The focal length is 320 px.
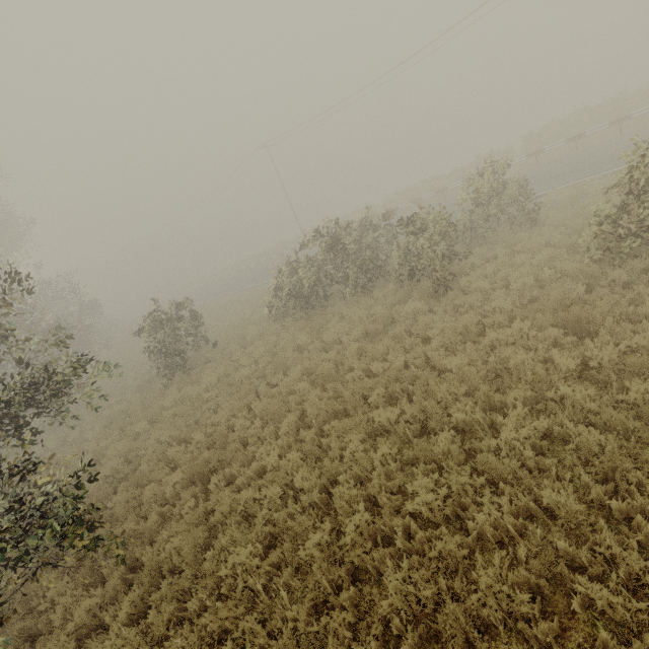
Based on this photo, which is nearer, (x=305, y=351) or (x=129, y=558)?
(x=129, y=558)

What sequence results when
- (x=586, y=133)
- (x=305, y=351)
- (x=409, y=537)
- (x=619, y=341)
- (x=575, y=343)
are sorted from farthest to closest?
(x=586, y=133) > (x=305, y=351) > (x=575, y=343) > (x=619, y=341) > (x=409, y=537)

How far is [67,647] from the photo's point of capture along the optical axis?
5.76 meters

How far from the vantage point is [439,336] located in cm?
863

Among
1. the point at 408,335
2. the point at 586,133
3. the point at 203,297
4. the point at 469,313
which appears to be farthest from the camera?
the point at 203,297

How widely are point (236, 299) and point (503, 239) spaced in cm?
2013

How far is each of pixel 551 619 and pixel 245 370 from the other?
10.2m

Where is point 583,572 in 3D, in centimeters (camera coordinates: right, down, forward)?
(292, 280, 366)

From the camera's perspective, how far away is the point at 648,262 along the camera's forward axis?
7.48 metres

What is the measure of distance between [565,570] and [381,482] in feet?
8.51

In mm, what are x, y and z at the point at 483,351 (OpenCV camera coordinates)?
(3521, 596, 7199)

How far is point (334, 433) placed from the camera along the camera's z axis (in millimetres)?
6852

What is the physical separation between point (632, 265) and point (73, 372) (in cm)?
1210

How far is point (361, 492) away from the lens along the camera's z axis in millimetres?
5543

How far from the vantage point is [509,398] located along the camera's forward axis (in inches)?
229

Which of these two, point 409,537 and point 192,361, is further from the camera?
point 192,361

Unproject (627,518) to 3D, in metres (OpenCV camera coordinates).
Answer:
(3.64, 2.33, 3.90)

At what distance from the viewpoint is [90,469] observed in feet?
37.1

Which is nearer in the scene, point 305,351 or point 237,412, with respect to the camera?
point 237,412

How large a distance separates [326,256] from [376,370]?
23.5 ft

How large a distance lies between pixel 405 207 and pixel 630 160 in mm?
22238

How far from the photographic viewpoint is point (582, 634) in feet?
10.7
